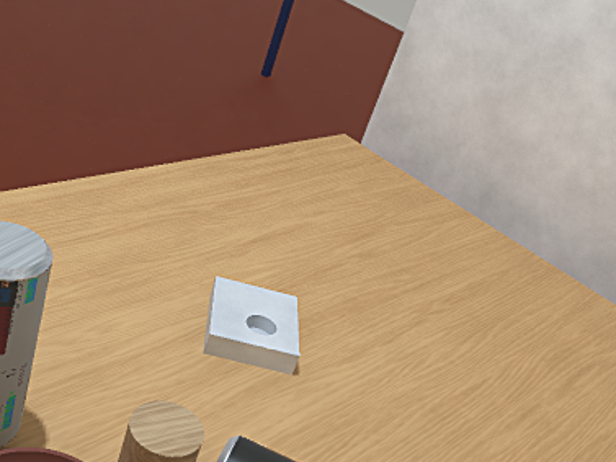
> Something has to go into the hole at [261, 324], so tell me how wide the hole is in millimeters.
25
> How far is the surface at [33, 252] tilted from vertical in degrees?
89
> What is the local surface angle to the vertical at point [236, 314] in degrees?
90
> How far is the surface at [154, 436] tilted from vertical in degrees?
90
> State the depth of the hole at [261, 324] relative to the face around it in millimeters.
13
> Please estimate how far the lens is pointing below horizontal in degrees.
27
